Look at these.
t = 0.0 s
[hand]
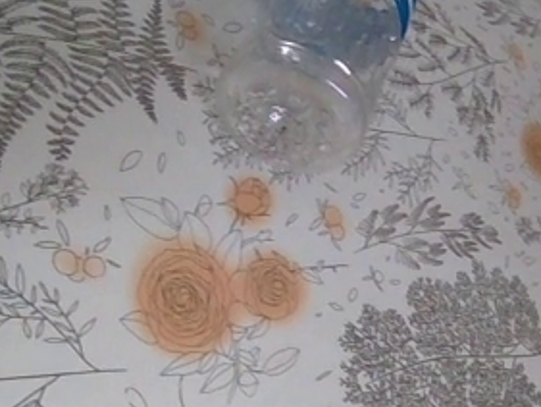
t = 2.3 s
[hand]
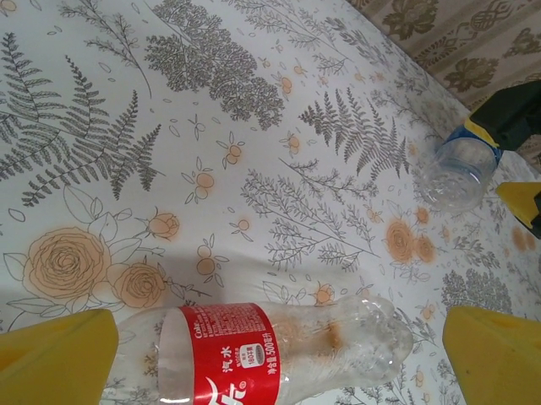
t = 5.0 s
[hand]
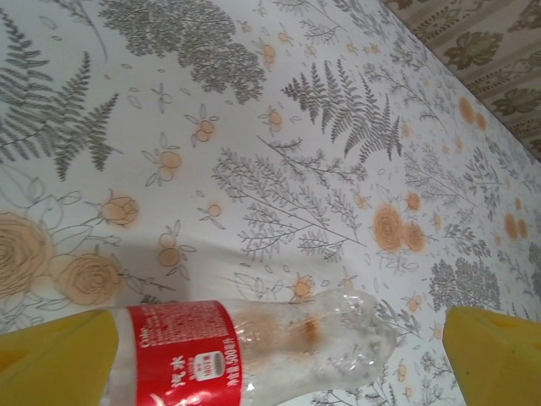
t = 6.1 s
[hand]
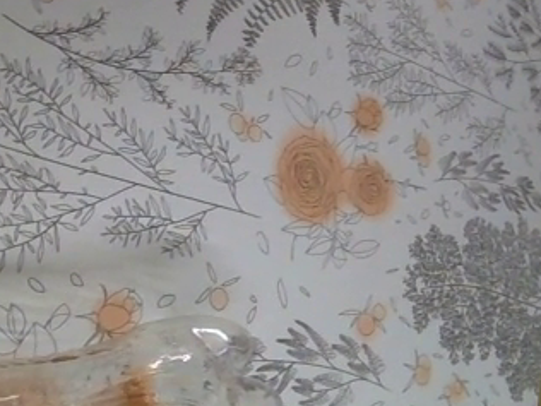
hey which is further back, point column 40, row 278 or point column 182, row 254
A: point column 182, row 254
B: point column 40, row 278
A
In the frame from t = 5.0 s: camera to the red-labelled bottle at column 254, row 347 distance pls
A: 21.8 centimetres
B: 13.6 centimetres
A
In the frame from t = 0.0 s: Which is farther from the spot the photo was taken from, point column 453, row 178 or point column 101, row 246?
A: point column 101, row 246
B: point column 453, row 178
B
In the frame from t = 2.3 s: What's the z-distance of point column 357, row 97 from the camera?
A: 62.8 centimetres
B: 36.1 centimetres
B
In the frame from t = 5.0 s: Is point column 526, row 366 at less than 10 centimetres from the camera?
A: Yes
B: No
A
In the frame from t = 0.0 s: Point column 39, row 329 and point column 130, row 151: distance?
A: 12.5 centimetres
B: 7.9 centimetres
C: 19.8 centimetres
B
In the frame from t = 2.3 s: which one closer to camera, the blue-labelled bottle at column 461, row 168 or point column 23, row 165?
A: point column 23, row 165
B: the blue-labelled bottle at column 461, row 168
A
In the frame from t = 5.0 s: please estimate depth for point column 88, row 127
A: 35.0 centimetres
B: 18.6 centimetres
B
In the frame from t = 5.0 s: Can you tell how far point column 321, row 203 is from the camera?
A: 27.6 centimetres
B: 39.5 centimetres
A
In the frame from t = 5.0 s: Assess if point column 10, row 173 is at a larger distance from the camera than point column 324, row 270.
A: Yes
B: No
B
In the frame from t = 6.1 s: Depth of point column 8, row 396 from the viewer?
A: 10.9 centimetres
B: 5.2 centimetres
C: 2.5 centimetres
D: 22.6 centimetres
D
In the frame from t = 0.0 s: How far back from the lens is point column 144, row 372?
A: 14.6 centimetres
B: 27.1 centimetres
B
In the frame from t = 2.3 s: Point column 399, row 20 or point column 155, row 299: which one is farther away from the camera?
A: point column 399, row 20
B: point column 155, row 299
A
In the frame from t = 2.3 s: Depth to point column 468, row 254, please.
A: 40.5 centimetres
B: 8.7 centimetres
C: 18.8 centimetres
A
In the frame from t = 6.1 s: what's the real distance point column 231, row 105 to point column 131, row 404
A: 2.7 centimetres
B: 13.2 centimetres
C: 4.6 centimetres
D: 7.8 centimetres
B
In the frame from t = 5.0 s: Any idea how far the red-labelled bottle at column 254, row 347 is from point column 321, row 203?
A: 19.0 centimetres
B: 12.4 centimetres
B
